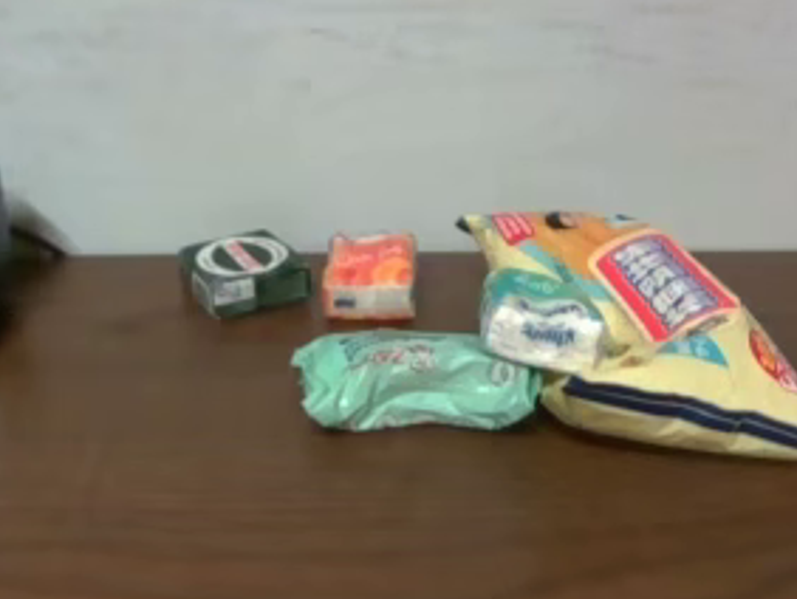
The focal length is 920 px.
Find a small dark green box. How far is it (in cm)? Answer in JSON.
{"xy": [244, 272], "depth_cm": 52.0}
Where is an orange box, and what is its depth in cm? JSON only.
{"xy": [371, 272], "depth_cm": 50.3}
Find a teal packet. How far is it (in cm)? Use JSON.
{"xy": [388, 380], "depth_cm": 41.4}
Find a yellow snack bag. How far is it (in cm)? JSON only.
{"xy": [691, 385], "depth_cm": 37.8}
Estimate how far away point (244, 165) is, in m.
0.576
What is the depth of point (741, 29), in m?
0.518
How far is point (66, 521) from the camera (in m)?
0.381
